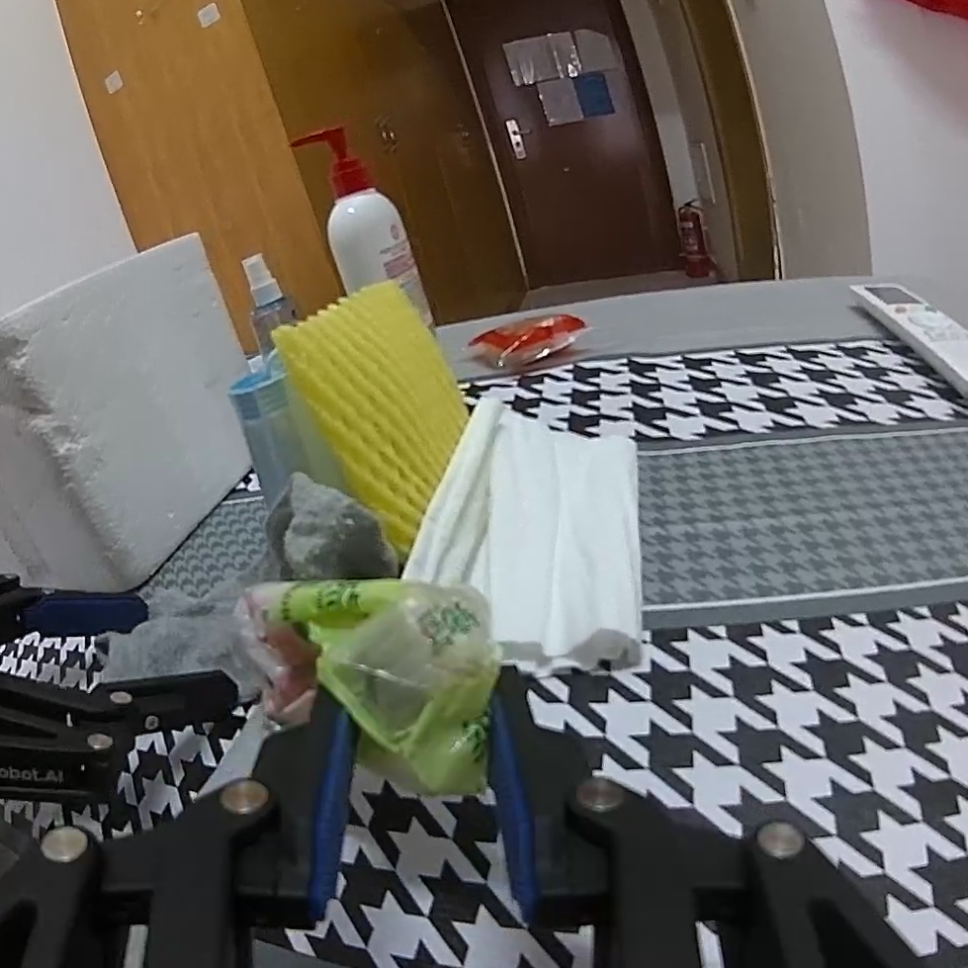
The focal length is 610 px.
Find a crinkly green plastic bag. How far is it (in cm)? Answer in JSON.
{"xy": [409, 661], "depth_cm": 10.5}
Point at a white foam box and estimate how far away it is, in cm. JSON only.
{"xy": [102, 438], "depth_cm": 28.1}
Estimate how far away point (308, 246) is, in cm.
140.8
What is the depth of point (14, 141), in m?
1.062
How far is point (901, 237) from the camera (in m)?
0.861
